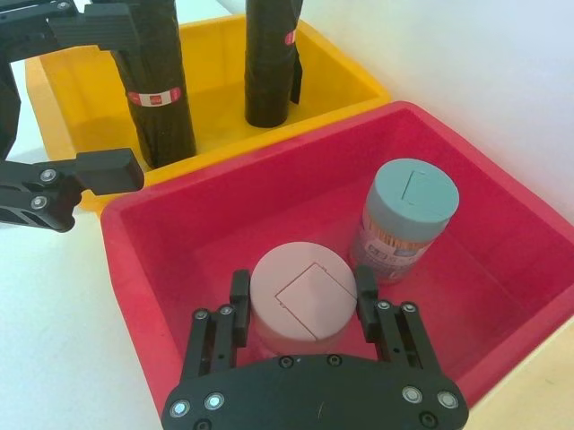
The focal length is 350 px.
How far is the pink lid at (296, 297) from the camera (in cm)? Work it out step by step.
Physical size ≈ 4.7 cm
Opposite edges: (251, 297), (355, 297)
Apparent size = 355 − 251 = 104 px
Depth = focal length × physical size ÷ apparent size = 350 × 4.7 ÷ 104 = 15.8 cm
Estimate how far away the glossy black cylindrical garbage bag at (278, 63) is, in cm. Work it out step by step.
Physical size ≈ 4.8 cm
Opposite edges: (246, 63), (300, 63)
Apparent size = 300 − 246 = 54 px
Depth = focal length × physical size ÷ apparent size = 350 × 4.8 ÷ 54 = 31.1 cm
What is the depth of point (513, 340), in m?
0.160
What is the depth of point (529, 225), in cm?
21.8
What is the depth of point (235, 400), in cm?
10.0
